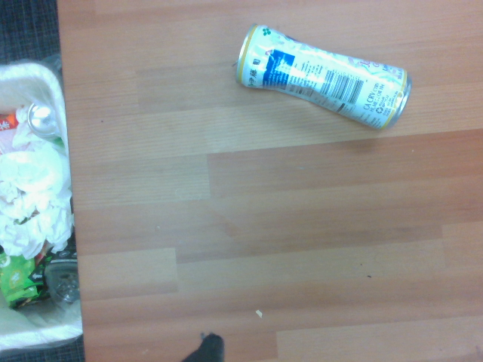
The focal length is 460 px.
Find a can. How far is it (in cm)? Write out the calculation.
Location: (325, 75)
Edges: (240, 51), (406, 104)
Apparent span = √((406 - 240)² + (104 - 51)²) = 174 px
True span ≈ 14.7 cm
Distance = focal length · true span / apparent span = 460 · 14.7 / 174 = 38.9 cm
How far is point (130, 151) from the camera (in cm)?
44.1
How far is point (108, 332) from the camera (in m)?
0.435
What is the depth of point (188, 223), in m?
0.438
